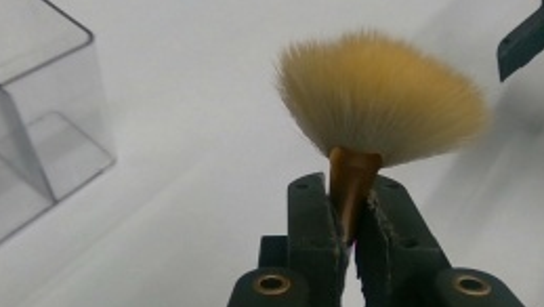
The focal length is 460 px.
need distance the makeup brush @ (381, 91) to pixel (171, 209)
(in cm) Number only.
18.7
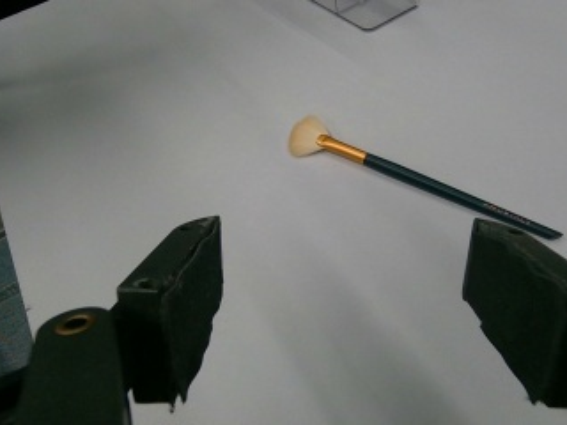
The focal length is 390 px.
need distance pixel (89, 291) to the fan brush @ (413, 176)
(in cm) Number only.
19.1
